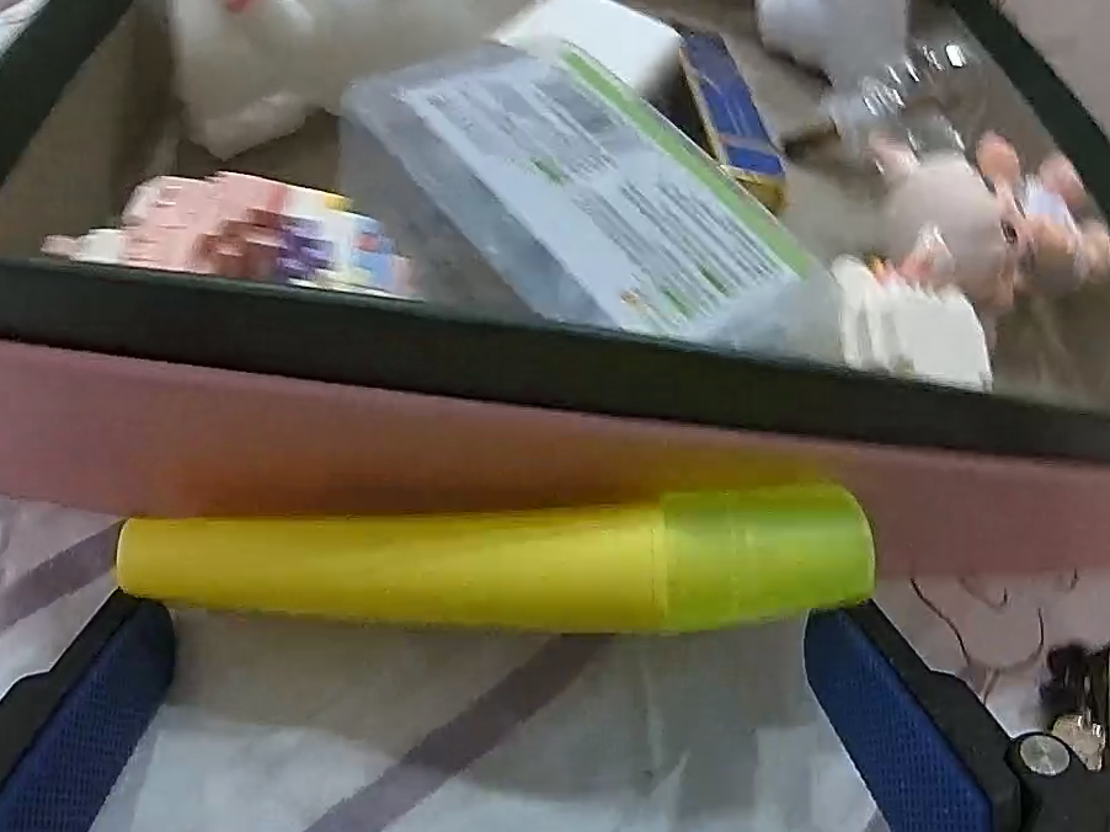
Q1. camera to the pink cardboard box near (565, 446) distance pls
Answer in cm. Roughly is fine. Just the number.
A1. 9

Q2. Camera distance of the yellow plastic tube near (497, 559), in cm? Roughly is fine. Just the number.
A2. 9

